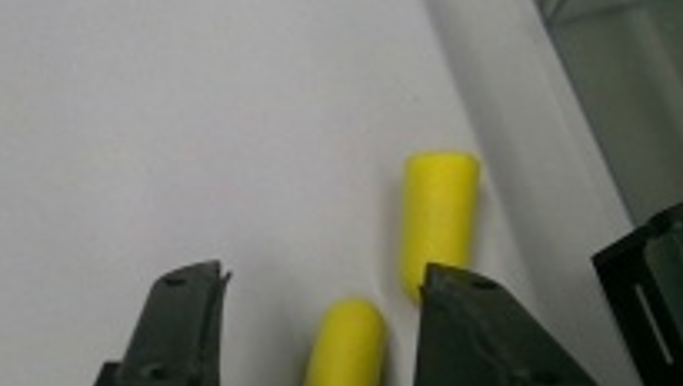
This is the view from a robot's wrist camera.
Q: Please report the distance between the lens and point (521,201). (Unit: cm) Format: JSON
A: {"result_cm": 13.2}
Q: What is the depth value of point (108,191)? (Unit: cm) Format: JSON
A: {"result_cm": 12.8}
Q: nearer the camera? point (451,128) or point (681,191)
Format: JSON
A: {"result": "point (681,191)"}
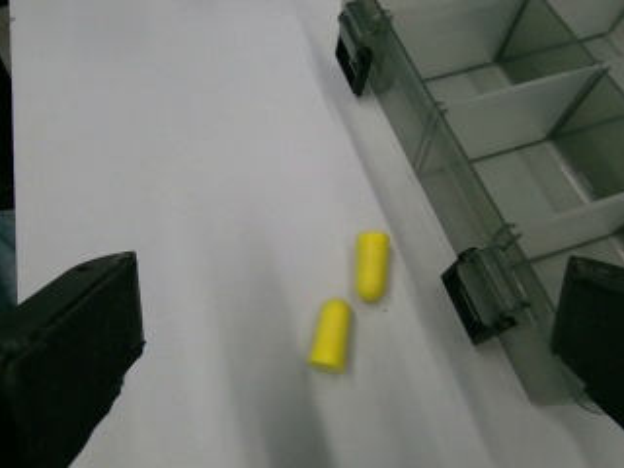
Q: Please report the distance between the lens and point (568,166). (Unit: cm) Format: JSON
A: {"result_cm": 17.9}
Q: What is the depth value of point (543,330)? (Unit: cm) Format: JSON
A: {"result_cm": 11.8}
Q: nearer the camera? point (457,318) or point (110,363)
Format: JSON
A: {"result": "point (110,363)"}
